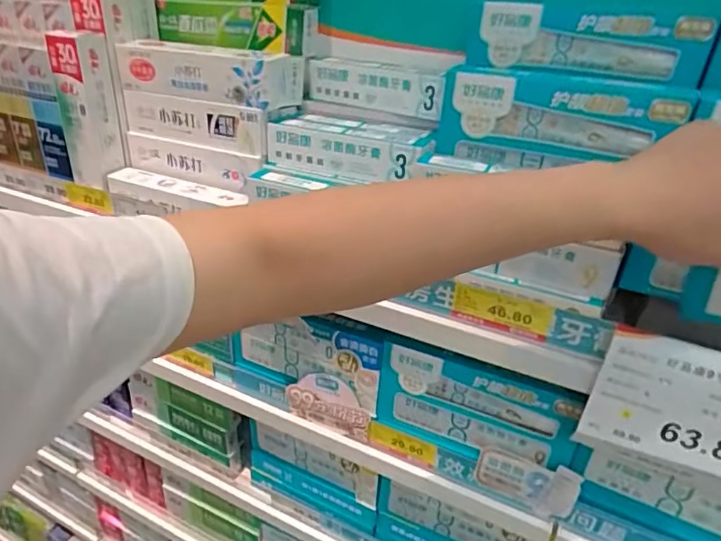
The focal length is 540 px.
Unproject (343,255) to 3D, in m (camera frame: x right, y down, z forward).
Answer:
(-0.013, -0.010, 0.381)

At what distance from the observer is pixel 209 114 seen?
2.209ft

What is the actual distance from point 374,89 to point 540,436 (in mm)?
445

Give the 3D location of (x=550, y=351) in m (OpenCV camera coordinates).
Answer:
(0.178, 0.078, 0.533)

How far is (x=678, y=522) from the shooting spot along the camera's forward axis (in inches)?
22.86

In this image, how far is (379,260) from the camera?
0.390 meters

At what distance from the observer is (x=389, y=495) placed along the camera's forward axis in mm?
753

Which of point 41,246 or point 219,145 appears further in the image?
point 219,145

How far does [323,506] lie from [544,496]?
1.154ft

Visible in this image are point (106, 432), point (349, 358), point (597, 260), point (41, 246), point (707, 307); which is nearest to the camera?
point (41, 246)

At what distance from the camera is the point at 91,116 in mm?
695

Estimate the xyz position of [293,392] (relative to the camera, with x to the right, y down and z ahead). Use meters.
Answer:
(-0.092, 0.165, 0.716)

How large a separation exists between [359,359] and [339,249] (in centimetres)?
30.7

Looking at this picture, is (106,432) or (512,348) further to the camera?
(106,432)

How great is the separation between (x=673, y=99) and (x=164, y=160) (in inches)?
23.18

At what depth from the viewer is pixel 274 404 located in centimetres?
74.0

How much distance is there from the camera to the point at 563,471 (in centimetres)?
58.8

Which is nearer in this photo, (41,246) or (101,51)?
(41,246)

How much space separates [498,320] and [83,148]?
0.585 m

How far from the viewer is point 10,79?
727mm

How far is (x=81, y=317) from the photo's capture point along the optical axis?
0.874ft

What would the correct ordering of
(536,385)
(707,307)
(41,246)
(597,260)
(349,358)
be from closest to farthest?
1. (41,246)
2. (707,307)
3. (597,260)
4. (536,385)
5. (349,358)

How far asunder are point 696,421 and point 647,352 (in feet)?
0.236
